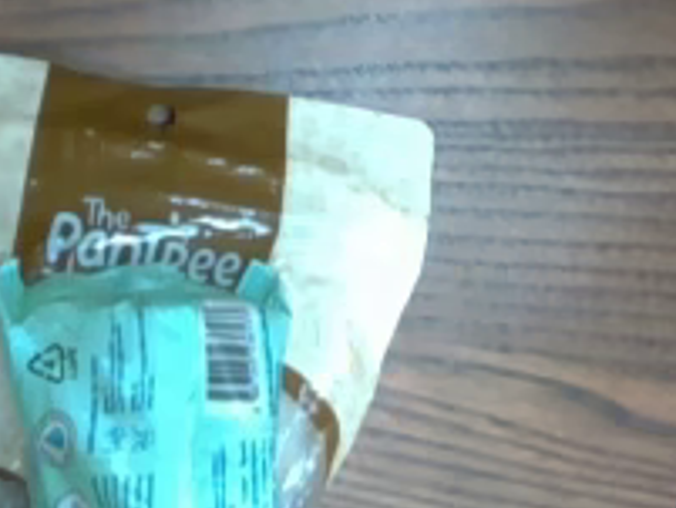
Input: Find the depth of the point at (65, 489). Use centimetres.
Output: It's 25.2 cm away.
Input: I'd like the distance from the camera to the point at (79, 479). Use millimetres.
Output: Estimated at 255 mm.
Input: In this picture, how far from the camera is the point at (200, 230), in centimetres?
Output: Looks like 28.9 cm.
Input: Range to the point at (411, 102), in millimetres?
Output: Somewhere near 321 mm.
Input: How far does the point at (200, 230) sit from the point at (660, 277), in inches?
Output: That's roughly 5.4 in.
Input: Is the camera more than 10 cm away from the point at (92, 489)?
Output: yes
